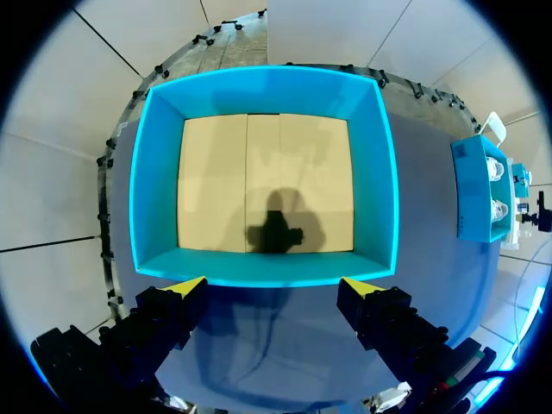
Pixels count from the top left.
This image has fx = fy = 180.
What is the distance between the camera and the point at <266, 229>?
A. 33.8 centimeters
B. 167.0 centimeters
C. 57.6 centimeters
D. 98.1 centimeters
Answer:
A.
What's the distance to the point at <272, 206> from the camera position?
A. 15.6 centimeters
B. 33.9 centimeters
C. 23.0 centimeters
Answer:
B.
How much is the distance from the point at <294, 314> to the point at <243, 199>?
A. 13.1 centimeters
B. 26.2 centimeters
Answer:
B.
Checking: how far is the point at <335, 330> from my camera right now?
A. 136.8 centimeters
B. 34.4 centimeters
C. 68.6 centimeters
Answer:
B.
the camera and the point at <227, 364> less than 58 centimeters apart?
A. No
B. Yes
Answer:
B.
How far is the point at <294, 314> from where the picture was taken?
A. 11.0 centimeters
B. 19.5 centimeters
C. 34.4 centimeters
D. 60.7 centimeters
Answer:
C.
